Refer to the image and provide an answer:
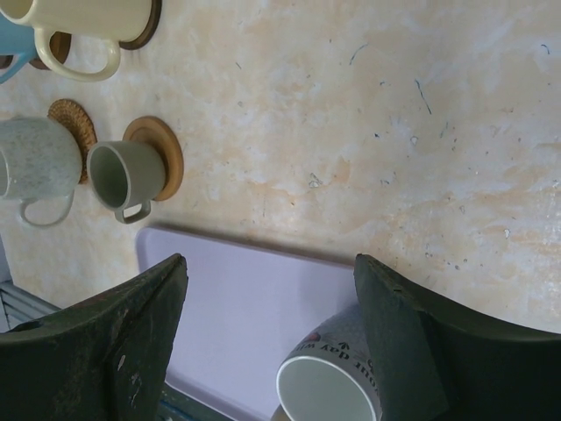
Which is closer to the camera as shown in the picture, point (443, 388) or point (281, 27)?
point (443, 388)

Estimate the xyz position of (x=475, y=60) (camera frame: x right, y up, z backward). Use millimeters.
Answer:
(117, 92, -204)

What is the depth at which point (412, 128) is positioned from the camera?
0.761ft

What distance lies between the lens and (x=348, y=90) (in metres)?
0.247

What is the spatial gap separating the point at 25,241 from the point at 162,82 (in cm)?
45.3

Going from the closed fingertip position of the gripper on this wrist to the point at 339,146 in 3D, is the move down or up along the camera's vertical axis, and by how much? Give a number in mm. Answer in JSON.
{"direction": "up", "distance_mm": 71}

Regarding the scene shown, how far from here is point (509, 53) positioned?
0.195 m

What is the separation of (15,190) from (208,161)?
0.719ft

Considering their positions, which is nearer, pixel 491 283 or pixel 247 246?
pixel 491 283

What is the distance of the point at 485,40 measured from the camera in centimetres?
20.0

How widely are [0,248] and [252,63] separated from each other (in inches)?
26.20

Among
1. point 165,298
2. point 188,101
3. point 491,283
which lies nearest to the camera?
point 165,298

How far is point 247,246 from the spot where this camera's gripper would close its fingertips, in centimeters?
18.2

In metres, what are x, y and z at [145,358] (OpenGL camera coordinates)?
(-0.040, -0.043, -0.101)

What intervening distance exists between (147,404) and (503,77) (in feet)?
0.788

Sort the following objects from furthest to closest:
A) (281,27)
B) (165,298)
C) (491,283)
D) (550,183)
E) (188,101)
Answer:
(188,101)
(281,27)
(491,283)
(550,183)
(165,298)

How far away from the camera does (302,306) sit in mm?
315

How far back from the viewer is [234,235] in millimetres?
339

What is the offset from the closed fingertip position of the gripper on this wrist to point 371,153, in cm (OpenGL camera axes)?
(7.0, 6.4, -10.2)

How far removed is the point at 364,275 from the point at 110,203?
11.40 inches

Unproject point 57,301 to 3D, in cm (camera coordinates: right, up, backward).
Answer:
(-38.6, -15.2, -58.8)

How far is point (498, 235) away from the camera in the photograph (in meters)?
0.222

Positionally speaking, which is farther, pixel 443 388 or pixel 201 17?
pixel 201 17

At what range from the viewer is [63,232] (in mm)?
516

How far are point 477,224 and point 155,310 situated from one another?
0.209 m

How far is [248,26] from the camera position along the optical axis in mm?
275

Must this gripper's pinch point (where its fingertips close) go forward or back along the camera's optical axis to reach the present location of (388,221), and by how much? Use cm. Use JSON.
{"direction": "forward", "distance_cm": 10.7}
